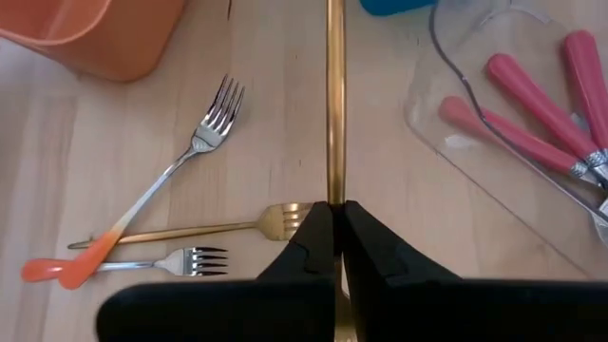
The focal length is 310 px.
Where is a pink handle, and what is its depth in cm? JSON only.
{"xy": [505, 71], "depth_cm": 23.6}
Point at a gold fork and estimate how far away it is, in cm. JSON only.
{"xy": [277, 223], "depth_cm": 23.4}
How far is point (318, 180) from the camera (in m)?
0.242
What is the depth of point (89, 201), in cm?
25.5
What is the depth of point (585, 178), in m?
0.215
